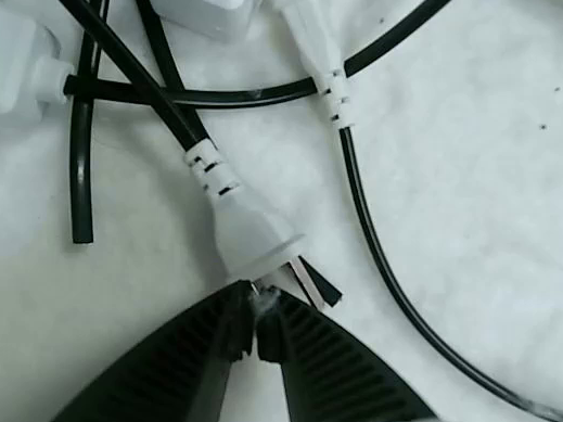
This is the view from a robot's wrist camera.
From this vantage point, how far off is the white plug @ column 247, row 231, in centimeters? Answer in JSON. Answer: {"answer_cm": 12.5}
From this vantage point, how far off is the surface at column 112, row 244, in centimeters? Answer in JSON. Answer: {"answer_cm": 13.7}
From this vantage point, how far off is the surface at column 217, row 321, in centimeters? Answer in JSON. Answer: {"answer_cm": 10.9}
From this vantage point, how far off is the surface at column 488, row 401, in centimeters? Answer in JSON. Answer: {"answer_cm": 13.3}
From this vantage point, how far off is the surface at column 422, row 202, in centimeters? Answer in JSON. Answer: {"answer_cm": 13.9}
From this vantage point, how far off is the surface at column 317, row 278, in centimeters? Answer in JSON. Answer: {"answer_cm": 13.4}
